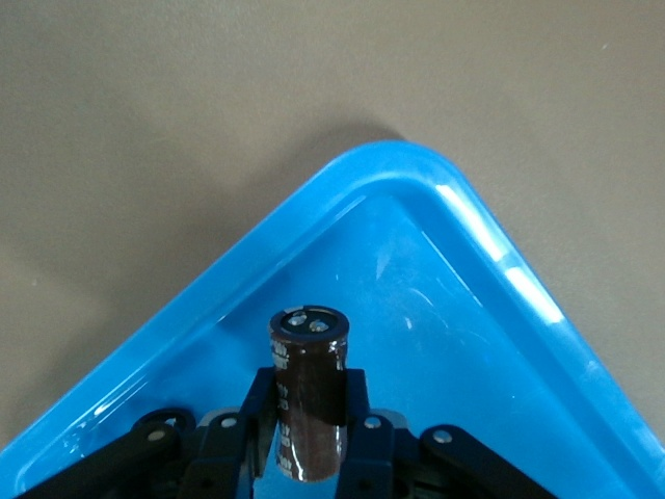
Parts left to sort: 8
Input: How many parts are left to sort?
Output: There are 8 parts left to sort.
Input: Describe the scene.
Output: A black gripper holds a dark brown cylinder with two metal terminals on its top, over a glossy blue plastic tray. The tray's rounded corner points away from the camera, and it rests on a plain grey-beige surface.
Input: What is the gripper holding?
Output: It is holding a dark brown cylindrical capacitor between its two black fingers.
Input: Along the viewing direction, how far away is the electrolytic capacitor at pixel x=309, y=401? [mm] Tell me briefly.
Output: 143 mm from the camera.
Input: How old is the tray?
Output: Can't tell from the photo.
